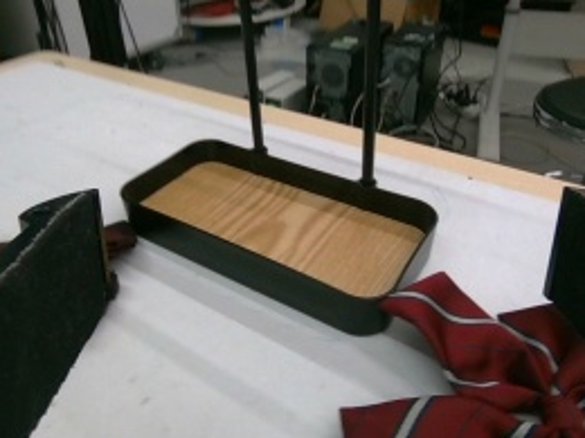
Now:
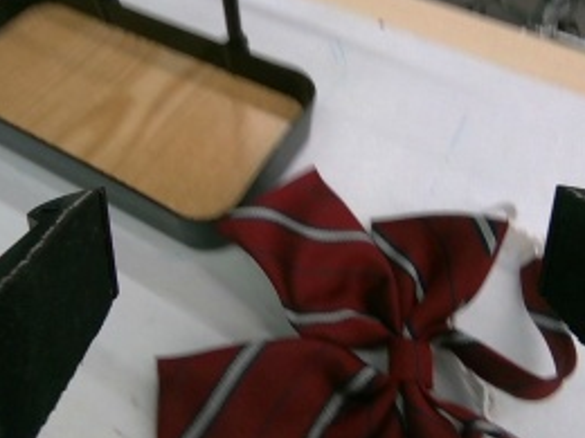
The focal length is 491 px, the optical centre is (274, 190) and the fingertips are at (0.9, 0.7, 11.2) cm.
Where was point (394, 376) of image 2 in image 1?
[552, 426]
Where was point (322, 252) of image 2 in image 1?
[465, 331]
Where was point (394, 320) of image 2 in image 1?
[540, 382]
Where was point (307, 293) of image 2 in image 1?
[458, 361]
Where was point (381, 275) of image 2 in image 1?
[518, 350]
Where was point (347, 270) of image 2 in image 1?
[488, 347]
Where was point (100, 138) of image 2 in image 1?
[264, 248]
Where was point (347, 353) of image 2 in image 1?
[503, 414]
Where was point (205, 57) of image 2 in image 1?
[338, 197]
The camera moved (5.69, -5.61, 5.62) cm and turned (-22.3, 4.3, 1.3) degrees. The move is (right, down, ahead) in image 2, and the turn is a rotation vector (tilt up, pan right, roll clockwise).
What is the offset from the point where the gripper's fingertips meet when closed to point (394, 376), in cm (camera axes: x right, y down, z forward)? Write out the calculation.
Same point in image 1: (552, 426)
Lens distortion: small
With the camera's turn undone = (552, 426) rotated by (22.3, -4.3, -1.3) degrees = (485, 210)
Shift in y = 210 - 376 = -166 px
Pixels from centre = 210 - 190 = 20 px
Depth = (focal length * move down - pixels from centre * move ahead) / shift = (491 * (-5.61) - 20 * 5.62) / (-166) = (-2754.51 - 112.4) / (-166) = -2866.91 / (-166) = 17.3 cm
Right of the camera = (x - centre x) * depth / focal length = (394 - 274) * 17.3 / 491 = 4.2 cm
Down from the camera = (y - centre y) * depth / focal length = (376 - 190) * 17.3 / 491 = 6.6 cm
Offset = (right, down, depth) - fingertips = (4.2, 6.6, 17.3) - (0.9, 0.7, 11.2) = (3.3, 5.9, 6.1) cm
Between the fingers? no
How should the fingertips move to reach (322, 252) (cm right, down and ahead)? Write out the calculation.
Same point in image 1: (465, 331)
Lens distortion: small
With the camera's turn undone = (465, 331) rotated by (22.3, -4.3, -1.3) degrees = (419, 131)
Shift in y = 131 - 252 = -121 px
Pixels from centre = 131 - 190 = -59 px
Depth = (focal length * move down - pixels from centre * move ahead) / shift = (491 * (-5.61) - (-59) * 5.62) / (-121) = (-2754.51 - (-331.58)) / (-121) = -2422.93 / (-121) = 20.0 cm
Right of the camera = (x - centre x) * depth / focal length = (322 - 274) * 20.0 / 491 = 2.0 cm
Down from the camera = (y - centre y) * depth / focal length = (252 - 190) * 20.0 / 491 = 2.5 cm
Offset = (right, down, depth) - fingertips = (2.0, 2.5, 20.0) - (0.9, 0.7, 11.2) = (1.1, 1.8, 8.8) cm
Between the fingers? no
